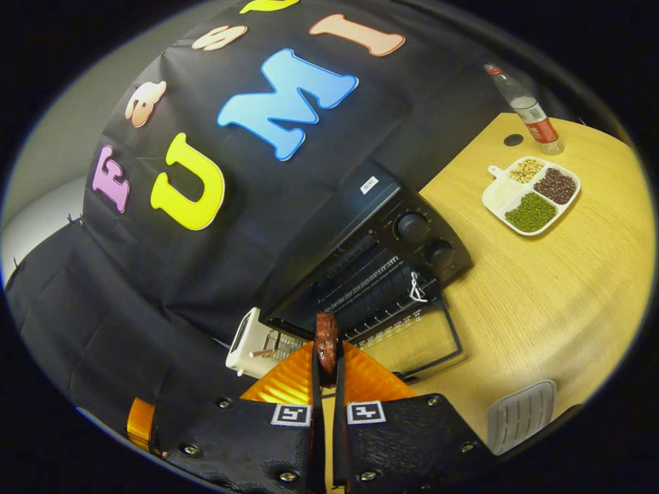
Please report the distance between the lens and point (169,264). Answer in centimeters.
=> Around 74 cm.
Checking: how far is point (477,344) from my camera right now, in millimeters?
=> Around 213 mm.
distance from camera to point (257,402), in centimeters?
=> Around 6 cm.
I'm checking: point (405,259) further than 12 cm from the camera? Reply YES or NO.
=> YES.
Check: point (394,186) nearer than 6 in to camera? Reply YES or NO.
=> NO.
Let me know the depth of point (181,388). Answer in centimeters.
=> Around 72 cm.
